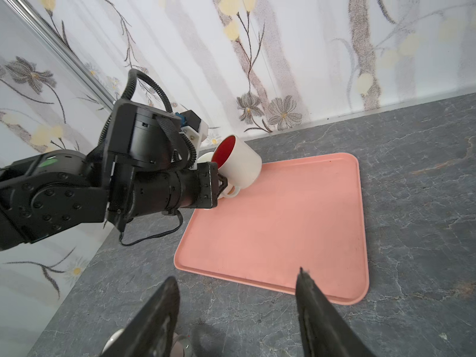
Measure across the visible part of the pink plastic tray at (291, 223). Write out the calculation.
True size ~ 26.6 cm
Edge pixels: (268, 288), (294, 159)
Apparent size = sqrt((294 - 268)**2 + (288 - 159)**2) = 132 px
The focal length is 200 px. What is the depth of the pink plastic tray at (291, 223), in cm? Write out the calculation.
Distance = focal length * true size / apparent size = 200 * 26.6 / 132 = 40.3 cm
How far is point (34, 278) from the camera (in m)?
0.574
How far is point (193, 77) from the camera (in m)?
0.614
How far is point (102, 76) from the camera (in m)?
0.707
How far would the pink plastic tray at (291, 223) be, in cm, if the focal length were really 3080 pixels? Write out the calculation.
Distance = focal length * true size / apparent size = 3080 * 26.6 / 132 = 620.7 cm
